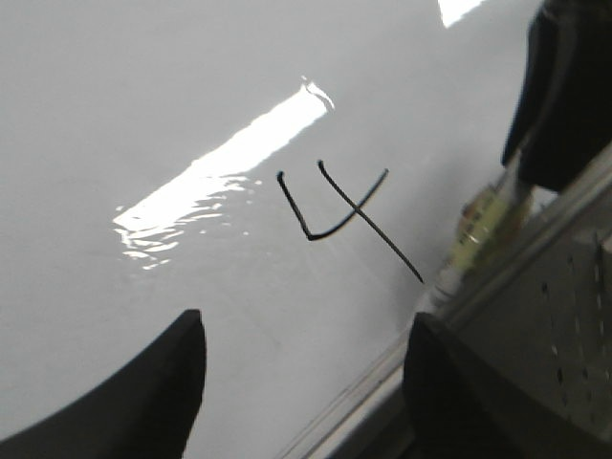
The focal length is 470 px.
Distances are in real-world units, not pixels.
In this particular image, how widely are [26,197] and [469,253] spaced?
0.24m

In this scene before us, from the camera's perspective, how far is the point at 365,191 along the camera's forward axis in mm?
291

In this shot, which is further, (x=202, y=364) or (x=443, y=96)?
(x=443, y=96)

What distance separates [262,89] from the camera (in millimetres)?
308

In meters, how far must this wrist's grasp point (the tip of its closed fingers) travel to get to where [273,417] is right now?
0.14

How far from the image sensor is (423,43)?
0.34 meters

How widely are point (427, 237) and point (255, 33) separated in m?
0.18

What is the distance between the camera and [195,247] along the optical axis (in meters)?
0.26

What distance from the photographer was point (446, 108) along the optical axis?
1.054 ft

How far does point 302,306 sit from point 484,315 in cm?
10.4

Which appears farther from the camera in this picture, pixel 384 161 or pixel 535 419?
pixel 384 161

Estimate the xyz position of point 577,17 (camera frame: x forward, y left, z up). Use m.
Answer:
(0.181, -0.103, 0.073)

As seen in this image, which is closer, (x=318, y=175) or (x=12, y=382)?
(x=12, y=382)

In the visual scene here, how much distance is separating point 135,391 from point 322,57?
11.21 inches

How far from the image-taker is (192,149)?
28.5 centimetres

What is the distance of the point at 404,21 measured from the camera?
34.6cm

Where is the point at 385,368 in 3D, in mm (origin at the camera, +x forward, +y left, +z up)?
(250, -42, -84)

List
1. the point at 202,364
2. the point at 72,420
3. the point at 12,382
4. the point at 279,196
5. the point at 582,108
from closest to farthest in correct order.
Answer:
the point at 72,420, the point at 202,364, the point at 582,108, the point at 12,382, the point at 279,196

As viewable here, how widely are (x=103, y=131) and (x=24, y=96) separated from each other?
0.169ft

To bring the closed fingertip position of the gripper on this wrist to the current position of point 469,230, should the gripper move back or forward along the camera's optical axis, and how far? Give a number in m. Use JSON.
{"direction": "forward", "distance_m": 0.113}

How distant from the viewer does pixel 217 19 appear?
0.32m

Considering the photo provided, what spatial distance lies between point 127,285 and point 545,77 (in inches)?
8.99

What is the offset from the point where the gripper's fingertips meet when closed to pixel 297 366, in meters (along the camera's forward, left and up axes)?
(0.129, 0.004, -0.048)

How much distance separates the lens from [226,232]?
269 millimetres

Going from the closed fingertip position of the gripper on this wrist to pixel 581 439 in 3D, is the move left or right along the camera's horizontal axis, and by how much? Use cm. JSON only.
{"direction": "right", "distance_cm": 3.9}

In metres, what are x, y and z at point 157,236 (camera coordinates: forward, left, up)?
(0.262, 0.083, -0.015)

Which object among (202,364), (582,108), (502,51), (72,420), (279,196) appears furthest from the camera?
(502,51)
